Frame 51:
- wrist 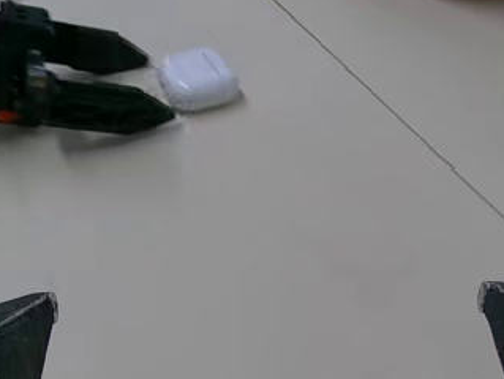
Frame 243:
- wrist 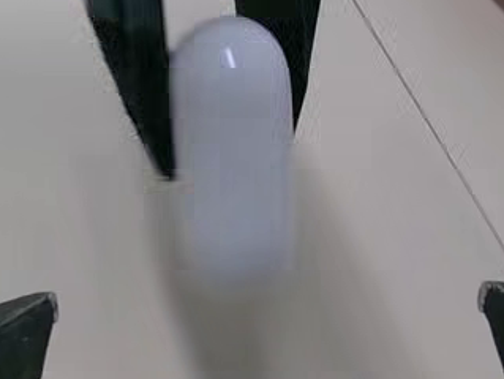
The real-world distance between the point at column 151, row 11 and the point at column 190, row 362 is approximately 6 inches.
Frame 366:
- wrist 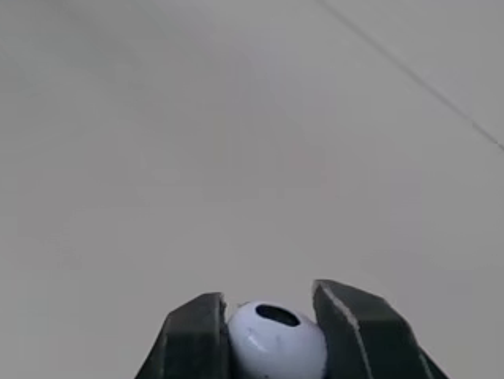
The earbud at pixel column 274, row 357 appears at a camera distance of 3 inches.
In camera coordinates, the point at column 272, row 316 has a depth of 3 inches.
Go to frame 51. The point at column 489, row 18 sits 19 inches from the camera.
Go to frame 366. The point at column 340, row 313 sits 3 inches from the camera.
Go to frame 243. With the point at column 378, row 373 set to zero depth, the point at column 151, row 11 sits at -5 inches.
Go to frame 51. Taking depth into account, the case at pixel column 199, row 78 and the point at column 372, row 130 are 4 inches apart.
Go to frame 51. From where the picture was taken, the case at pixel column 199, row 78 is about 16 inches away.
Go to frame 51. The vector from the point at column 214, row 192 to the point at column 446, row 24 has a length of 10 inches.
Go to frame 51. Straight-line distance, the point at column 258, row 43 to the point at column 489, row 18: 7 inches.
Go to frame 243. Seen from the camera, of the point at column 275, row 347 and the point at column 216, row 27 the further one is the point at column 275, row 347.
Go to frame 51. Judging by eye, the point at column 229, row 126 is 15 inches from the camera.
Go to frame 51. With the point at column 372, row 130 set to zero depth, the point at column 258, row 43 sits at 3 inches.
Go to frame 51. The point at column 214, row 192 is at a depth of 13 inches.
